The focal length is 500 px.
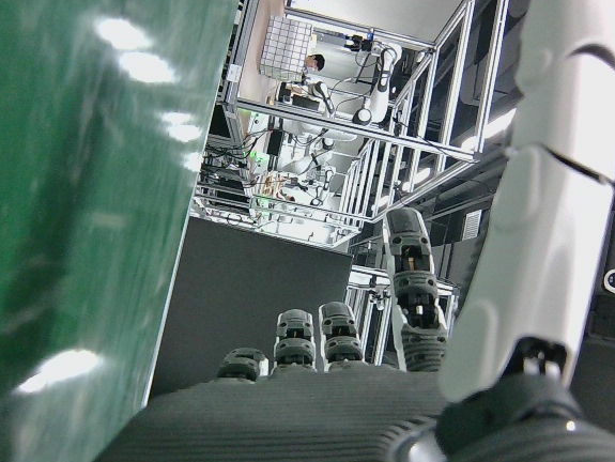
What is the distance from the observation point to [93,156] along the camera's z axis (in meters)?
0.137

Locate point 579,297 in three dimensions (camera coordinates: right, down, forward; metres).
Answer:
(0.083, 0.020, 0.150)

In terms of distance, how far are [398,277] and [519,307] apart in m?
0.100

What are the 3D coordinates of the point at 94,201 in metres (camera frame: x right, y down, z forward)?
(-0.061, -0.008, 0.143)

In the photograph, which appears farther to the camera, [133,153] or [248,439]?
[133,153]

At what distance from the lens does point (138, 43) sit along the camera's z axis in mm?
155

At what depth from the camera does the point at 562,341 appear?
14.6 centimetres

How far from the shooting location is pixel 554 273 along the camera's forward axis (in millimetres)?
149

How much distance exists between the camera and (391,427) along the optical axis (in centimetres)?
13.0

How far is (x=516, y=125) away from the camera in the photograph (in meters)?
0.170

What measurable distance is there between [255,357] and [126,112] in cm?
14.3

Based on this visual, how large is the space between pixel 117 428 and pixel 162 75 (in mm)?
141

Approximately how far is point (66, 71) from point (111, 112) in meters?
0.029

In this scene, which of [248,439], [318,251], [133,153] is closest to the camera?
[248,439]

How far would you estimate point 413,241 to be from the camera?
255 millimetres

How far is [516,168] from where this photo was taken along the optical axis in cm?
16.1

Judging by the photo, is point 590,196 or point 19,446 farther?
point 590,196

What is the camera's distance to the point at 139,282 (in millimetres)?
201

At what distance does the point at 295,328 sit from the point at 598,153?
0.548 ft

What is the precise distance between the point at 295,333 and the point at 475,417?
14.6 centimetres

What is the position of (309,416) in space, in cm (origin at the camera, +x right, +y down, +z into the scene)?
(0.1, 5.7, 15.2)

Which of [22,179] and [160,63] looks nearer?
[22,179]

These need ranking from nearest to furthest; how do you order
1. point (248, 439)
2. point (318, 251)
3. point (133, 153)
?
point (248, 439), point (133, 153), point (318, 251)
